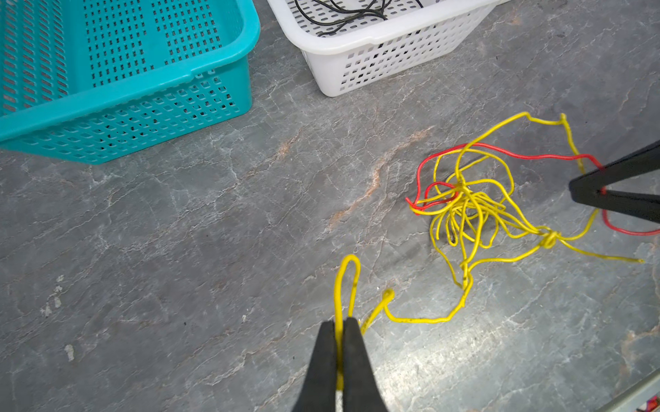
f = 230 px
* **range to the spot at pixel (365, 39) (centimetres):** 18.6
* **estimated depth of the spot at pixel (546, 198) (centimetres):** 26.3
* **the spot at pixel (505, 110) to the spot at pixel (537, 372) depth separation (centimetres):** 7.8
* **camera range to the spot at pixel (248, 19) (centimetres):** 18.9
* **Euclidean distance the spot at pixel (356, 233) to the spot at pixel (537, 372) (centimetres):** 20.6
